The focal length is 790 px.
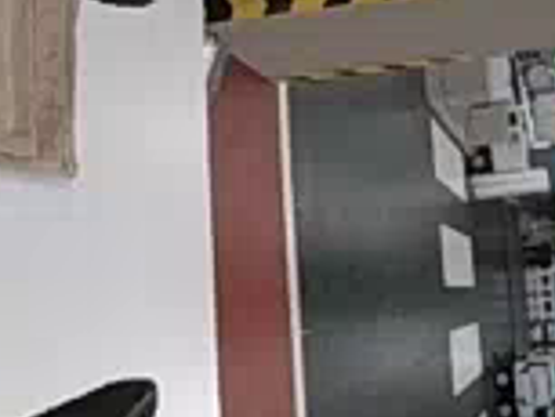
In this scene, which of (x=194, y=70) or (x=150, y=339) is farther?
(x=194, y=70)

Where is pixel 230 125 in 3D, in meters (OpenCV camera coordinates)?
(-0.148, -0.292, 2.851)

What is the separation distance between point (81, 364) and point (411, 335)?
4960 millimetres

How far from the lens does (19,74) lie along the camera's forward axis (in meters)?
0.47

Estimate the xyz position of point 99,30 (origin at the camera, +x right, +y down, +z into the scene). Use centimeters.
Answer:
(-11.6, -12.1, 57.1)

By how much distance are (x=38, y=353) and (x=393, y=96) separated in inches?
204.61

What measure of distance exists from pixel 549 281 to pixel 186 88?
367.96 inches

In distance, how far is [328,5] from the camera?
234.6 centimetres

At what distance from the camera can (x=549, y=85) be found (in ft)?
28.97

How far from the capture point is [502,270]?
9.47 meters

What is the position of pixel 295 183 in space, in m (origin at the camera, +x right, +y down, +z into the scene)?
(0.092, -0.110, 3.451)

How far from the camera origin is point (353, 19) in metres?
2.50

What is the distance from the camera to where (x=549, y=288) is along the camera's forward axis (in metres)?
9.33

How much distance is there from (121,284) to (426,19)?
2.13 m

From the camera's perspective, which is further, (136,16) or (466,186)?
(466,186)

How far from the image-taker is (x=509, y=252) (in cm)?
945.3

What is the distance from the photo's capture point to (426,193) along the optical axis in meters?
6.33

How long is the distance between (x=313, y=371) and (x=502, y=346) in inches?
260.87

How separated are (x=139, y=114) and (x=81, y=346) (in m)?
0.18

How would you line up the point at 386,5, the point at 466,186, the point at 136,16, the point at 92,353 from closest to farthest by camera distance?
the point at 92,353
the point at 136,16
the point at 386,5
the point at 466,186

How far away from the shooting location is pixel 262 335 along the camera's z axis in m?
2.97

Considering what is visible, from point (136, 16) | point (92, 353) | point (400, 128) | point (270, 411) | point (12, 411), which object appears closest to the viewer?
point (12, 411)
